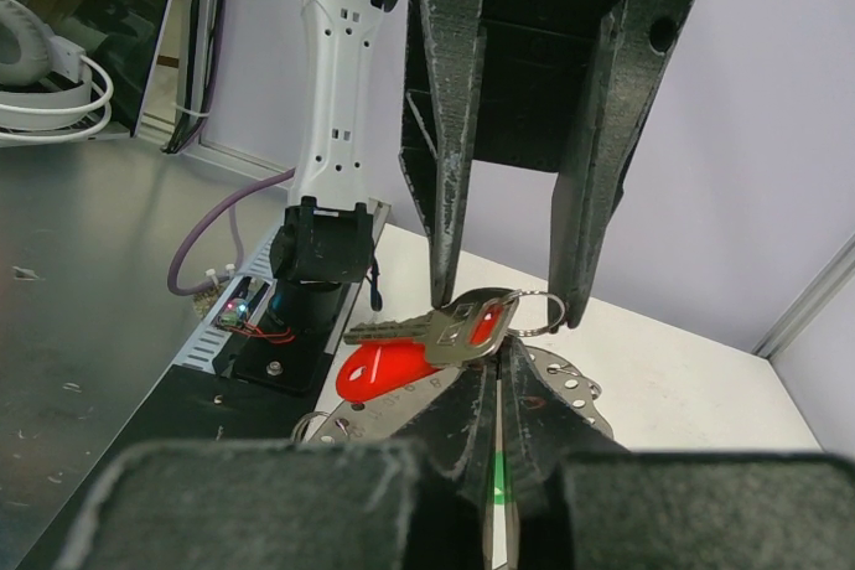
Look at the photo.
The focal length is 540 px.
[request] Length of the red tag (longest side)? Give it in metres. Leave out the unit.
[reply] 0.025
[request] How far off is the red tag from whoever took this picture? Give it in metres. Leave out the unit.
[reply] 0.140
